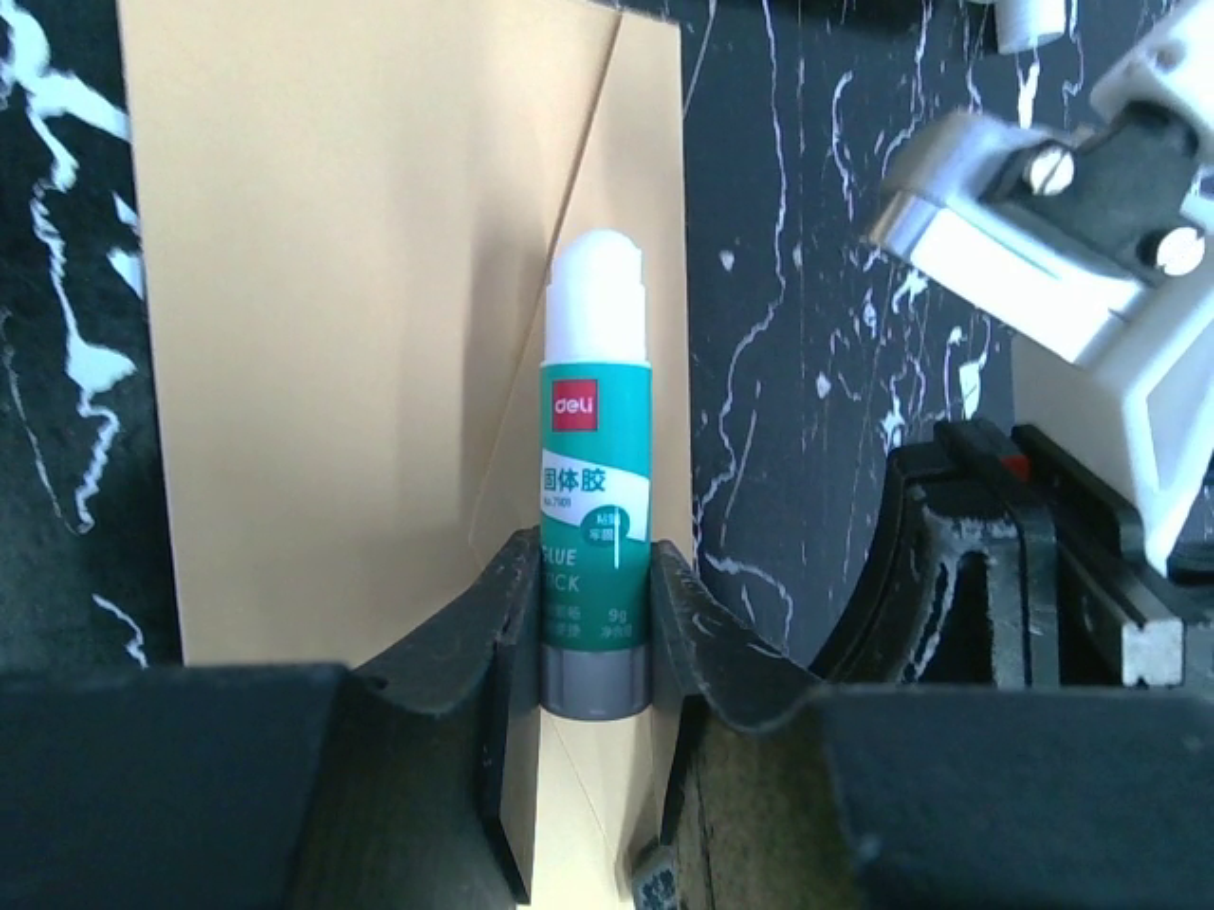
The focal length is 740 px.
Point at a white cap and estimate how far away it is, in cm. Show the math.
Pixel: (596, 292)
Opposite edges: (595, 230), (595, 361)
Size in the image = 361 - 230 = 131 px
Physical size: about 2.3 cm
Depth = focal length * physical size / size in the image = 740 * 2.3 / 131 = 13.0 cm
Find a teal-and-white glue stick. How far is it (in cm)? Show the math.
Pixel: (596, 378)
Opposite edges: (596, 232), (596, 719)
Size in the image = 719 - 232 = 487 px
Physical size: about 8.1 cm
Depth = focal length * physical size / size in the image = 740 * 8.1 / 487 = 12.3 cm
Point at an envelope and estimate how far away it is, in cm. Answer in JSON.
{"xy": [365, 175], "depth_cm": 12.9}
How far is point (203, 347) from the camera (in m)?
0.117
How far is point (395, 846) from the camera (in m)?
0.053
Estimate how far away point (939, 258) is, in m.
0.112
